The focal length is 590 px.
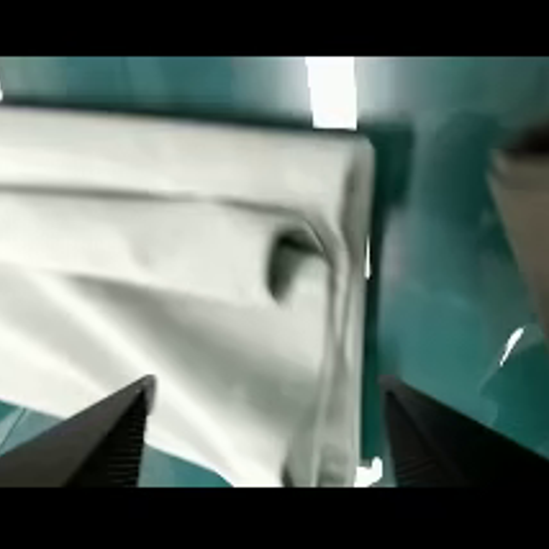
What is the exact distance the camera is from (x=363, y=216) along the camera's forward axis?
217 mm

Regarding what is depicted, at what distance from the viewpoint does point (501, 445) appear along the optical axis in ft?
0.397

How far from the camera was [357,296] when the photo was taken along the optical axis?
0.228 m

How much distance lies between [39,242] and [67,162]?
0.041 meters

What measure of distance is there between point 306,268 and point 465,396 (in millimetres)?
80

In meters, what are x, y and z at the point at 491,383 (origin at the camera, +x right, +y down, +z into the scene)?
(0.081, 0.041, 0.226)

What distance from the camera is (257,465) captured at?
274mm

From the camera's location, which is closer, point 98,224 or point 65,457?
point 65,457

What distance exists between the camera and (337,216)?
215 mm

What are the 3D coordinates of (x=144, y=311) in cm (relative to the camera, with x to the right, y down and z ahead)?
(-6.0, 1.7, 26.8)

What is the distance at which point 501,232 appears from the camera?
20.2 cm

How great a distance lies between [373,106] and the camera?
0.658 feet

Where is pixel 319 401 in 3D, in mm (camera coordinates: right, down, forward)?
(19, 55, 252)

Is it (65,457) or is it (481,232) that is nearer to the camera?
(65,457)

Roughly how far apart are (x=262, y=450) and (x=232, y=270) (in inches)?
3.61

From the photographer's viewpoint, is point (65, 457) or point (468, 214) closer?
point (65, 457)

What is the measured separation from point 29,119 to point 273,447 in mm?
181

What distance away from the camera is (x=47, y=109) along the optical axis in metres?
0.254

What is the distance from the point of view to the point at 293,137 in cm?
21.1

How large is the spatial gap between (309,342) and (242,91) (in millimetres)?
101

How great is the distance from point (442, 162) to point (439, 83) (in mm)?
25
